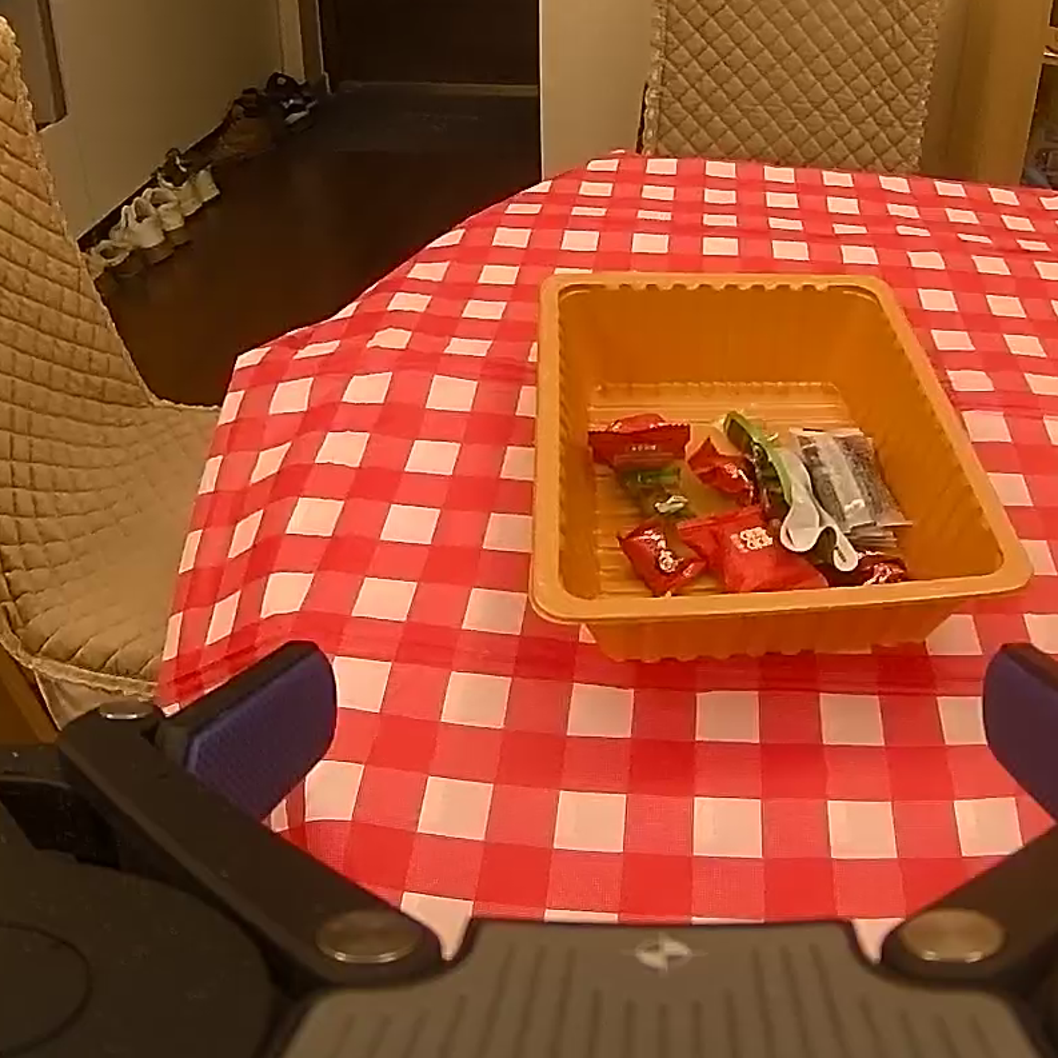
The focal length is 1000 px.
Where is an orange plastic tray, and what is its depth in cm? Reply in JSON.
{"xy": [794, 351], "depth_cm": 61.6}
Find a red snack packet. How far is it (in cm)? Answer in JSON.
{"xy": [661, 567], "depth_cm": 47.3}
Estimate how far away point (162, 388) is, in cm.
186.3
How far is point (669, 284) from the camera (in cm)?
59.4
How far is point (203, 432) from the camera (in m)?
1.097
